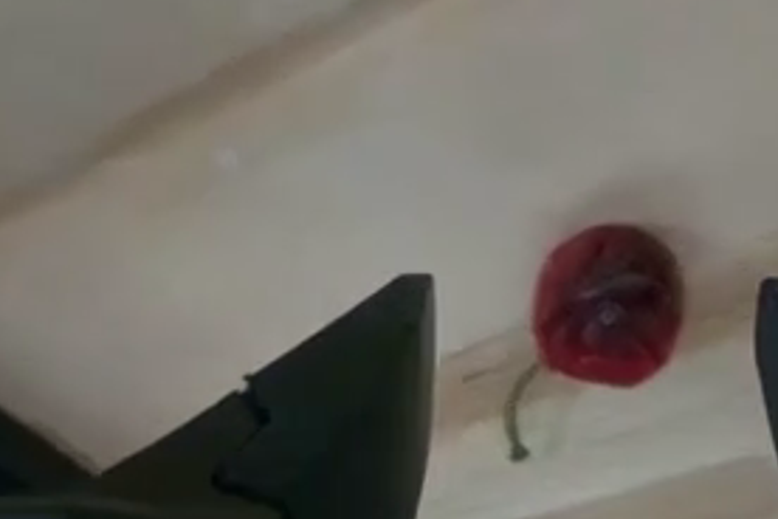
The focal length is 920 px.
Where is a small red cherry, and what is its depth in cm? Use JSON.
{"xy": [610, 308], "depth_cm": 11.6}
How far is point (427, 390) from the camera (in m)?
0.099
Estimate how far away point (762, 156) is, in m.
0.117
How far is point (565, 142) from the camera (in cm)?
11.8
